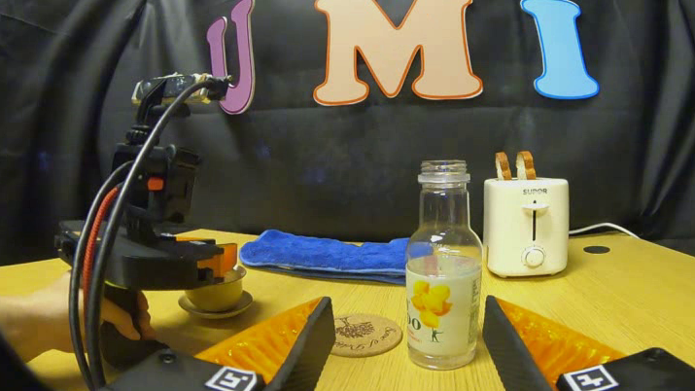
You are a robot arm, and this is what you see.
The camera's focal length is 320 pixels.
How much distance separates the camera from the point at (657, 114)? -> Around 0.508 meters
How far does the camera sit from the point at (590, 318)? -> Around 0.281 meters
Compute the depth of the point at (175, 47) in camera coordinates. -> Around 0.932 meters
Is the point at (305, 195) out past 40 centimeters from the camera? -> Yep
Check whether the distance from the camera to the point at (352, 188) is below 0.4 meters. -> Nope
